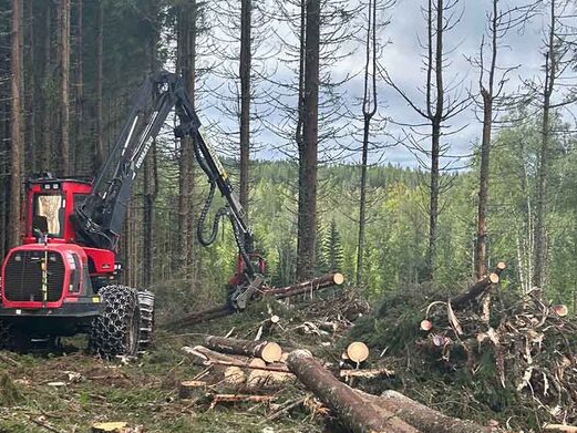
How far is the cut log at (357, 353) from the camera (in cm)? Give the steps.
Edge pixels: (345, 352), (369, 352)
Physical span ≈ 30.3 cm
Apparent span = 369 − 345 = 24 px
Focal length ≈ 720 px
Depth = focal length × physical span ÷ apparent span = 720 × 30.3 ÷ 24 = 909.0 cm
